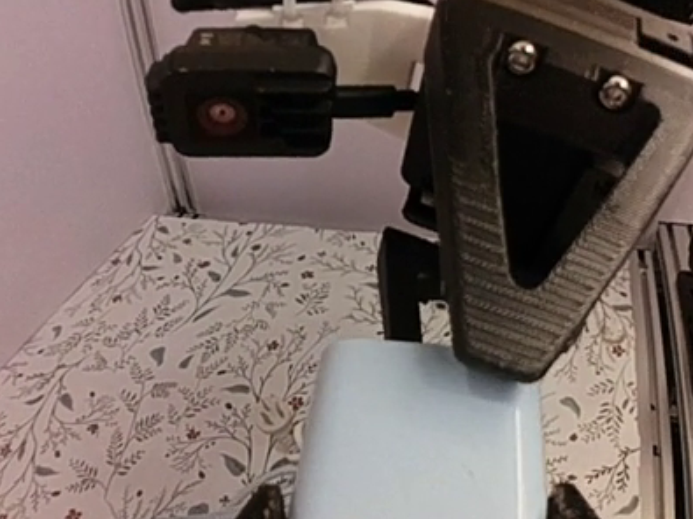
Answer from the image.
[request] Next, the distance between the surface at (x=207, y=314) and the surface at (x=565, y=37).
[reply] 0.642 meters
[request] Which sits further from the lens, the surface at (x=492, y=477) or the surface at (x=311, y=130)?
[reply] the surface at (x=311, y=130)
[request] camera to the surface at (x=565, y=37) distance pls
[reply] 0.109 meters
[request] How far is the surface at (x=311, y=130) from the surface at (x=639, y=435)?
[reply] 0.452 meters
